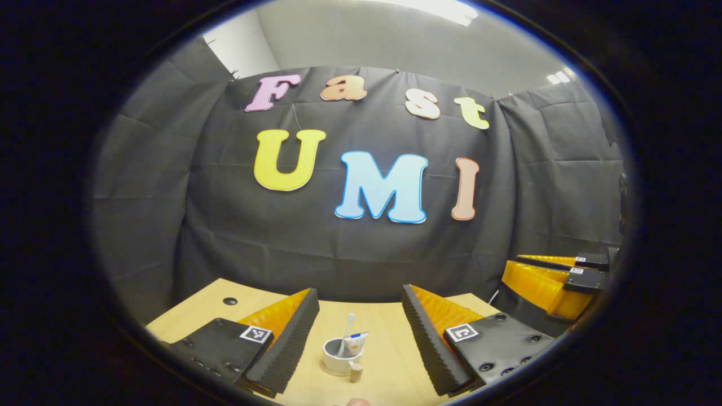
Prompt: How far off is the point at 310,197 from whoever took this picture (m)?
Response: ~0.786 meters.

Prompt: How far does the point at 347,113 sit from the point at 428,124 (m)?
Response: ~0.445 meters.

Prompt: Looking at this photo, what's the depth of the point at 235,260 (m)?
Response: ~0.737 meters.

Prompt: Estimate the camera's range to the point at 428,124. Use m.
Response: ~0.837 meters.

Prompt: I want to know how far the point at 474,250 is from the camera. Use m.
Response: ~0.829 meters.

Prompt: Tell me the distance between the camera and the point at 483,145. Use m.
Response: ~0.849 meters.

